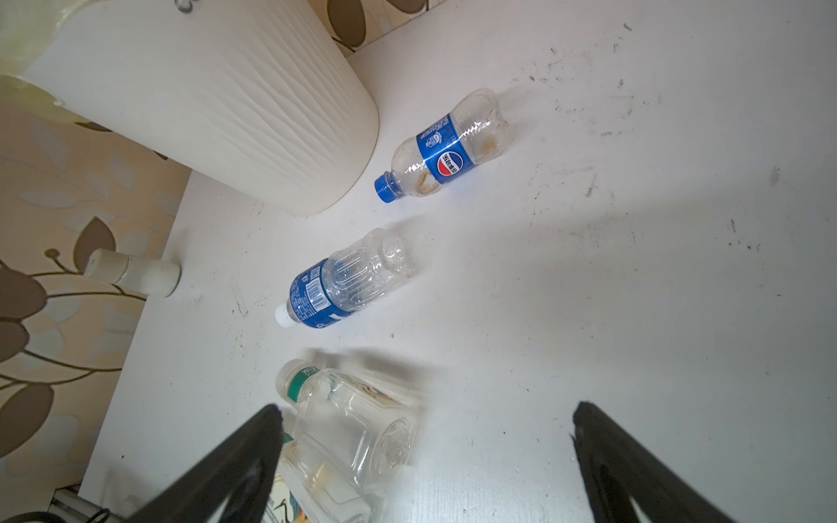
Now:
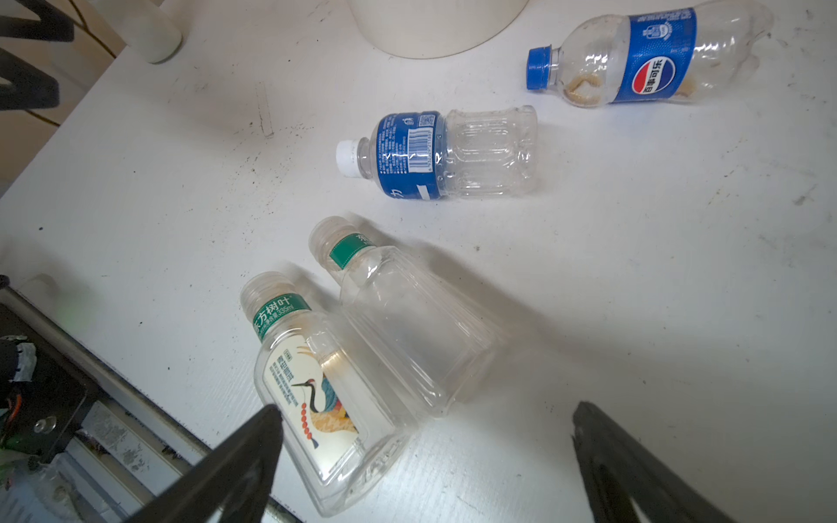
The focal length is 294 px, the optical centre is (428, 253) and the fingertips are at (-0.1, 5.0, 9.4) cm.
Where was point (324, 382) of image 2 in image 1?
[291, 497]
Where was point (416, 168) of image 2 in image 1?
[320, 307]
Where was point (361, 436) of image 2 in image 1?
out of view
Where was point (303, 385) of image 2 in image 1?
[280, 506]
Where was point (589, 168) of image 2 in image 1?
[447, 237]
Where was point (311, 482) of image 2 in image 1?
out of view
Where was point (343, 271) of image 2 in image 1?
[297, 403]
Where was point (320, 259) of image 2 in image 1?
[285, 398]
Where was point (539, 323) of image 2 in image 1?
[445, 375]
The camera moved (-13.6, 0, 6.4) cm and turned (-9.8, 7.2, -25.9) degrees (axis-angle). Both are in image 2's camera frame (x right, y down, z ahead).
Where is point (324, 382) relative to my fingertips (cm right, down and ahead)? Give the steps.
Match in image 1: (291, 497)
Lens distortion: small
With the camera's turn undone = (291, 497) rotated by (9.8, -7.2, 25.9) degrees = (177, 353)
Parallax in x = 177 − 324 = -147 px
Pixels from centre = 177 − 428 = -251 px
Depth = (focal length × move right − pixels from centre × move ahead) / parallax = (294 × (-13.6) − (-251) × 6.4) / (-147) = (-3998.4 − (-1606.4)) / (-147) = -2392 / (-147) = 16.3 cm
Right of the camera ≈ -5.8 cm
Down from the camera ≈ 6.7 cm
Offset = (right, down, depth) − fingertips = (-5.8, 6.7, 16.3) − (-0.1, 5.0, 9.4) = (-5.7, 1.7, 6.9) cm
Would closing now pinch that exact spot? no
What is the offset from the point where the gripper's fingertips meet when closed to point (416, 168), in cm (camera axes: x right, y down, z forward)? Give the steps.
Match in image 1: (320, 307)
Lens distortion: small
With the camera's turn undone = (320, 307) rotated by (9.8, -7.2, 25.9) degrees = (275, 196)
Parallax in x = 275 − 416 = -141 px
Pixels from centre = 275 − 428 = -153 px
Depth = (focal length × move right − pixels from centre × move ahead) / parallax = (294 × (-13.6) − (-153) × 6.4) / (-141) = (-3998.4 − (-979.2)) / (-141) = -3019.2 / (-141) = 21.4 cm
Right of the camera ≈ -0.9 cm
Down from the camera ≈ -5.8 cm
Offset = (right, down, depth) − fingertips = (-0.9, -5.8, 21.4) − (-0.1, 5.0, 9.4) = (-0.8, -10.8, 12.0) cm
Would closing now pinch that exact spot? no
